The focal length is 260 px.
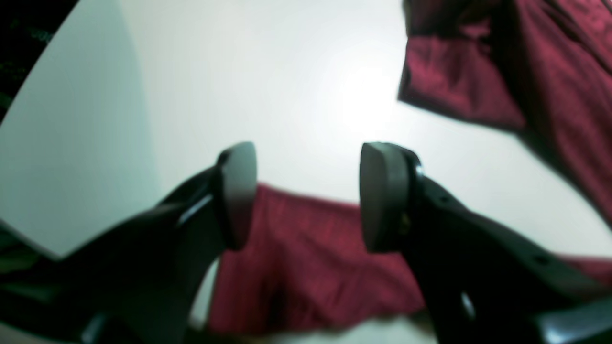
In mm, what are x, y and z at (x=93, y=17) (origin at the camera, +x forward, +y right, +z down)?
(206, -176, -127)

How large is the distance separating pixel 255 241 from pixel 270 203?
0.029 m

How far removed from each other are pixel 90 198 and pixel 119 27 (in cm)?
13.8

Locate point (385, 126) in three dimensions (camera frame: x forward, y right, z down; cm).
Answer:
(21.3, 6.1, -4.0)

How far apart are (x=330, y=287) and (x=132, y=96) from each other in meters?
0.206

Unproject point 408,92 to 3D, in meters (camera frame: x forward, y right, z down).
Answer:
(0.222, 0.083, -0.070)

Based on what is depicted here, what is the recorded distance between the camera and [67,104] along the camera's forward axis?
191 mm

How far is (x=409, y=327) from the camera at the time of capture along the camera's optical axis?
183mm

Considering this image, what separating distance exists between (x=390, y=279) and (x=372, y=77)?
16.2cm

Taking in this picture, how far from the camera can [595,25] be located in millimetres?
254

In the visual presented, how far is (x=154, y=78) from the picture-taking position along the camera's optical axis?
0.662 ft

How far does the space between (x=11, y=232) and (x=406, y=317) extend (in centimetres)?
27.8

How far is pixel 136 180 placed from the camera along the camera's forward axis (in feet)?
0.609

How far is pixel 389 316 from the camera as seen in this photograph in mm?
183

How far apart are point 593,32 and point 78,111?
466 millimetres

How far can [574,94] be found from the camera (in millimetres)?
232

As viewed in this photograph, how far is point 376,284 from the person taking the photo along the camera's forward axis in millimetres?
187

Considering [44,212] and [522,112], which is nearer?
[44,212]

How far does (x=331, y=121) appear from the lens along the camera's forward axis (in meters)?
0.209
